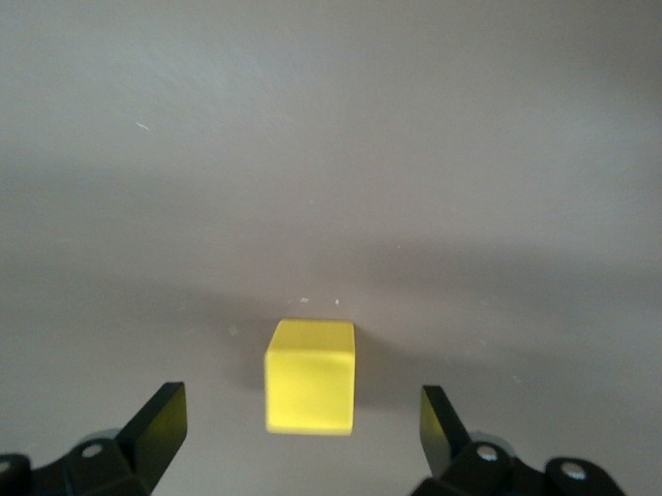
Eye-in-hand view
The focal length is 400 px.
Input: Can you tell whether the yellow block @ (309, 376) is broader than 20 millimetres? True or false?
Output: true
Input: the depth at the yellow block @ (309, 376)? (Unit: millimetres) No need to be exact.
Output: about 228 millimetres
